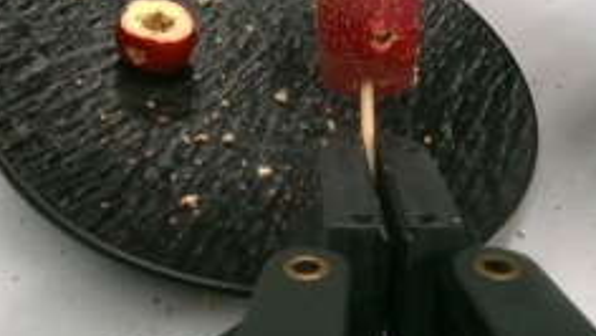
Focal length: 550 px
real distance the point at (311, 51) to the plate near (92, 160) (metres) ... 0.106
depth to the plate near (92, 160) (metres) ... 0.171
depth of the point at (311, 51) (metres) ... 0.236
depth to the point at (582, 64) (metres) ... 0.283
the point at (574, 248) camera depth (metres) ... 0.202
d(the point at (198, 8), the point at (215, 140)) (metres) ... 0.078
